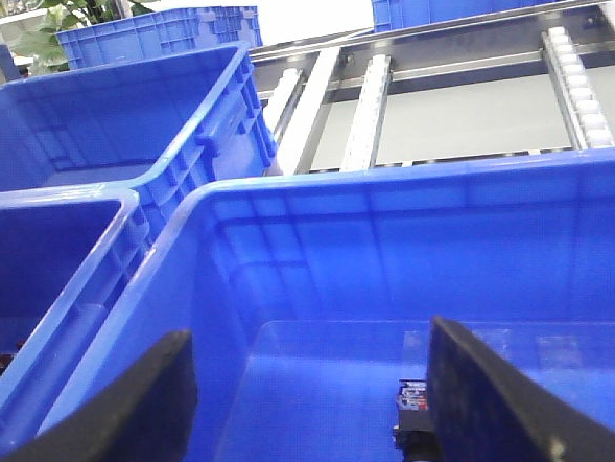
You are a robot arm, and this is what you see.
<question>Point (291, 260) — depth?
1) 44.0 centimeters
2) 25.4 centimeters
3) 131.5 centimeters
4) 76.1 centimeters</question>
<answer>1</answer>
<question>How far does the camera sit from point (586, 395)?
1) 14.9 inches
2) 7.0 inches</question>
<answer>1</answer>
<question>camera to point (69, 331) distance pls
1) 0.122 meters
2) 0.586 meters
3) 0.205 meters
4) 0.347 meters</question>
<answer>4</answer>
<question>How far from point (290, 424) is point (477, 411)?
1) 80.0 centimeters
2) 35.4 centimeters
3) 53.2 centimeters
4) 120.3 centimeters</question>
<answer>2</answer>
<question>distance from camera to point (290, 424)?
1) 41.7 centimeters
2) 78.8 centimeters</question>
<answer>1</answer>
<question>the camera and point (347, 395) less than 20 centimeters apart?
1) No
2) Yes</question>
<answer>1</answer>
